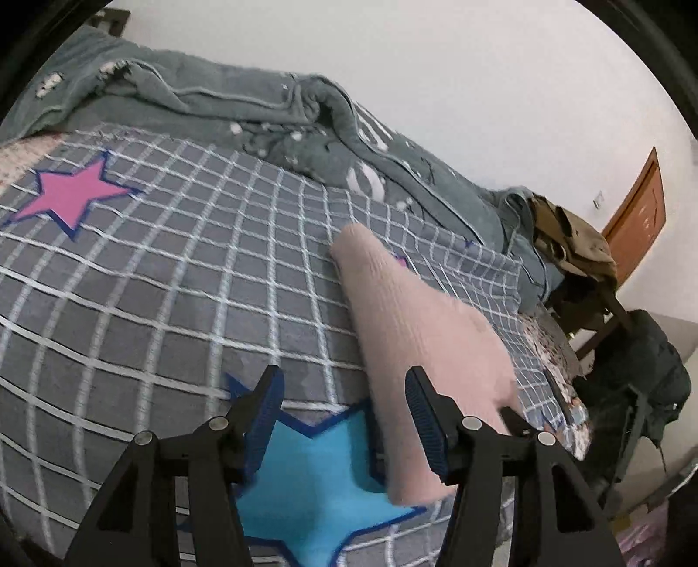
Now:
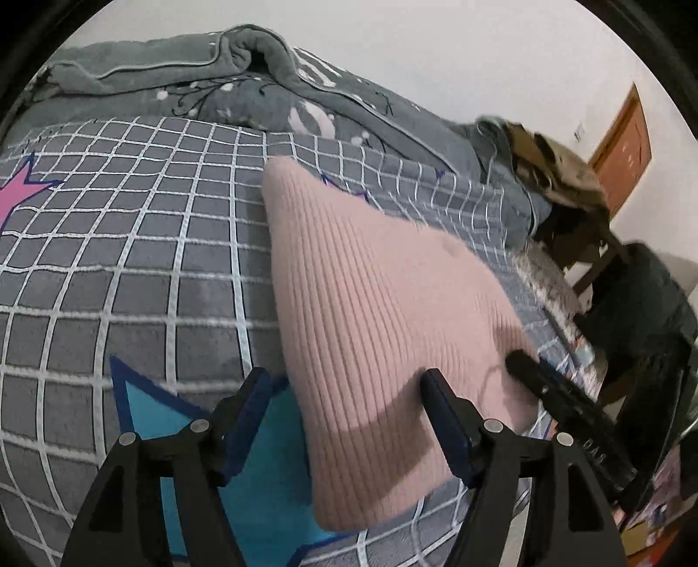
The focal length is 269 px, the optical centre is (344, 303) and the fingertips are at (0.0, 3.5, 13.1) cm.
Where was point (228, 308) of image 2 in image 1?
[315, 348]
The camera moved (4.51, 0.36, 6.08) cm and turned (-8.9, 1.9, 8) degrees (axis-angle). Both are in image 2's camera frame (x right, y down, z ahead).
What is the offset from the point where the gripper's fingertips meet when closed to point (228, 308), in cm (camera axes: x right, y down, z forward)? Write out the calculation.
In image 1: (315, 348)
Lens distortion: too large to triangulate
Depth ≈ 15.6 cm
Right of the camera ≈ -7.2 cm
Down from the camera ≈ 0.3 cm
From the fingertips = (right, down, depth) - fingertips = (-7.2, 0.3, 15.6) - (0.0, 3.5, 13.1) = (-7.2, -3.2, 2.5) cm
Between the fingers? no
